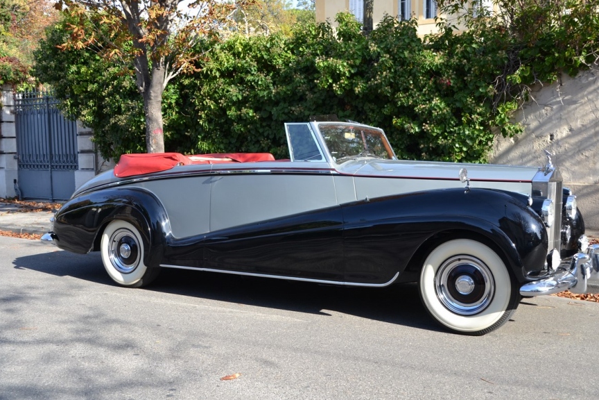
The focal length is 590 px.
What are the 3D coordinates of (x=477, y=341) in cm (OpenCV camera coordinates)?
(132, 105, 437)

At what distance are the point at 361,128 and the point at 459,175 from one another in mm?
1684

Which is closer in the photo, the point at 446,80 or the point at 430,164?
the point at 430,164

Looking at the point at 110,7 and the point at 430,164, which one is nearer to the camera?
the point at 430,164

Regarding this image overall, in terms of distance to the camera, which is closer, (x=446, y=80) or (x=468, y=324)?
(x=468, y=324)

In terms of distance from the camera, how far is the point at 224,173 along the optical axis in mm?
5490

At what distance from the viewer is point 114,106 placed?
469 inches

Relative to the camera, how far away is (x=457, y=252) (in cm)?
447

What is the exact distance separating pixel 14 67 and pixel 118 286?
1117 cm

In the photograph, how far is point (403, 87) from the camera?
30.2 feet

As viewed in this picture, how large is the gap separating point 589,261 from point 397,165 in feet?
5.60

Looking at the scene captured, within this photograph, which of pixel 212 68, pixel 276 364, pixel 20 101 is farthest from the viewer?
pixel 20 101

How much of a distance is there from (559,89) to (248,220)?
235 inches

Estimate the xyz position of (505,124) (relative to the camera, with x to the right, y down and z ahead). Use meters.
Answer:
(3.15, -1.15, 8.94)

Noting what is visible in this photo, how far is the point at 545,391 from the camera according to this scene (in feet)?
11.3

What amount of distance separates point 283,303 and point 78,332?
181 cm

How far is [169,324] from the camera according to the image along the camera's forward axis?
4.81 m

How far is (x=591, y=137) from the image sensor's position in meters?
8.78

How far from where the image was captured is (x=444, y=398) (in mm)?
3357

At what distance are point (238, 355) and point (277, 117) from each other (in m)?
6.65

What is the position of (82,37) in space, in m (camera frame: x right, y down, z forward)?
(-3.52, -2.63, 9.60)

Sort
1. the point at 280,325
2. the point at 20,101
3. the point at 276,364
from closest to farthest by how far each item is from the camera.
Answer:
the point at 276,364, the point at 280,325, the point at 20,101

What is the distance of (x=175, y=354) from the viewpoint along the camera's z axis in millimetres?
4107
